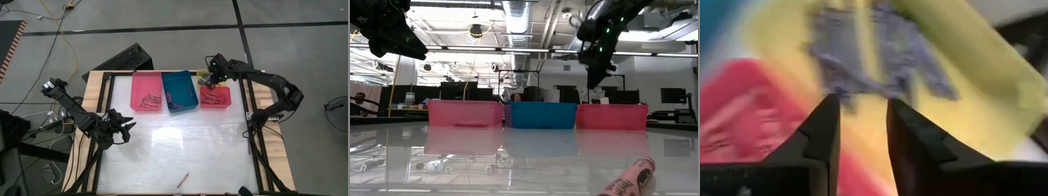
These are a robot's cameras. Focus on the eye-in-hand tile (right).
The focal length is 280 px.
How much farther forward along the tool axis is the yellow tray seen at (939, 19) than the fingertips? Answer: It's 5 in.
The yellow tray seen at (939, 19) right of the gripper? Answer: yep
